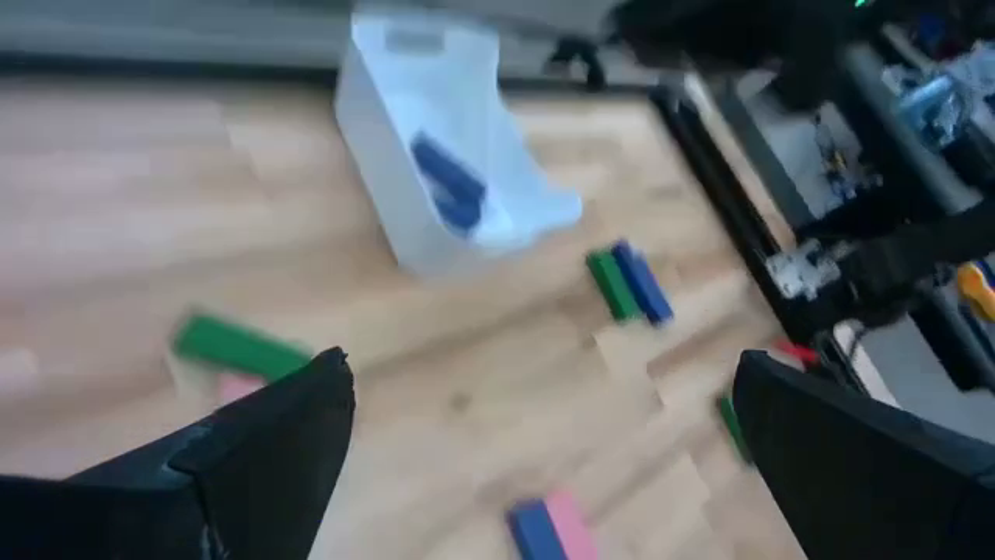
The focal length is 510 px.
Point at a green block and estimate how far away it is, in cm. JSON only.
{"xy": [212, 341], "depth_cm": 28.5}
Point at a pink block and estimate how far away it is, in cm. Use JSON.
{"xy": [562, 506], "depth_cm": 35.8}
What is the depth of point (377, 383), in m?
0.34
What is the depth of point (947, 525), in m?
0.06
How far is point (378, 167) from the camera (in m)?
0.37
